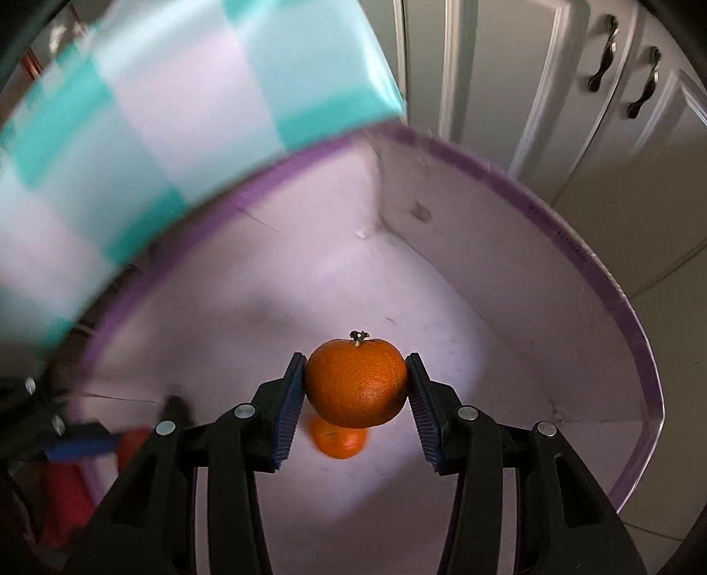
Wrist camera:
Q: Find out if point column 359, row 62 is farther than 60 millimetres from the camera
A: yes
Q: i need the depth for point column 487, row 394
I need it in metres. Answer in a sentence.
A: The estimated depth of point column 487, row 394 from the camera is 0.185 metres.
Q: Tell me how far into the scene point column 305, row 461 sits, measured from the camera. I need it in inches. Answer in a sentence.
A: In camera coordinates, point column 305, row 461 has a depth of 7.2 inches.
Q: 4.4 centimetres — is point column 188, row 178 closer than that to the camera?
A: no
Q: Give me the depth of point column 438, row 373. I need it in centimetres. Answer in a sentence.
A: Measured from the camera, point column 438, row 373 is 19.6 centimetres away.
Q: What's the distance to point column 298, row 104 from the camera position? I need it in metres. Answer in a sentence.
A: In camera coordinates, point column 298, row 104 has a depth of 0.095 metres.
